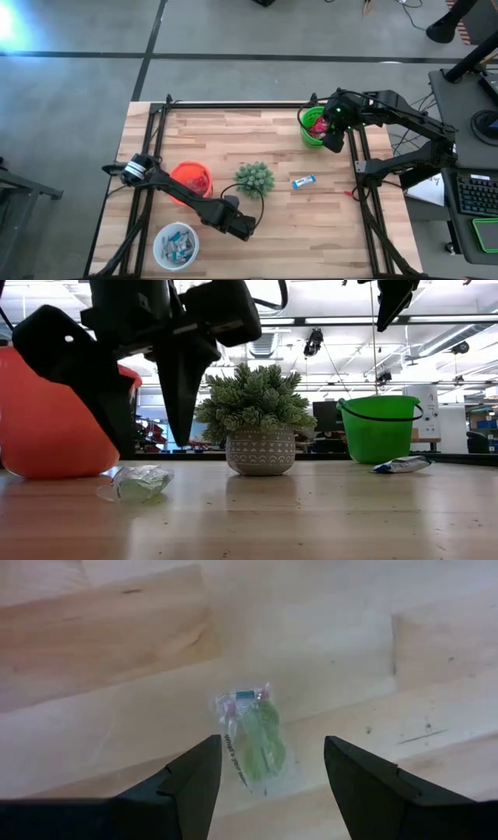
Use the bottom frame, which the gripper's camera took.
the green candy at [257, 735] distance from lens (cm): 13.9
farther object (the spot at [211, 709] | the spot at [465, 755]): spot at [465, 755]
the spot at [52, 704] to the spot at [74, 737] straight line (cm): 1.9
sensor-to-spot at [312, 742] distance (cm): 14.6
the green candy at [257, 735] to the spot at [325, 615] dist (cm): 7.2
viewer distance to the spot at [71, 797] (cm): 13.4
